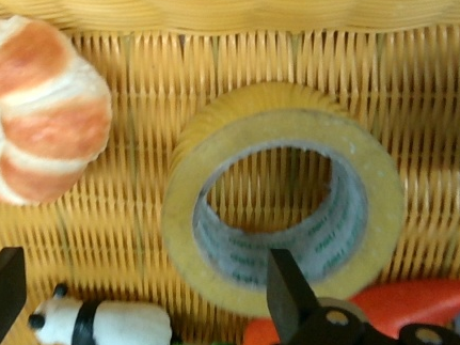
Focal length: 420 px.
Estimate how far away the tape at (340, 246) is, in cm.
18.8
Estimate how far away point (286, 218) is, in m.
0.246
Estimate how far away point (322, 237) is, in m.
0.220
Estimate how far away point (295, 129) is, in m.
0.178
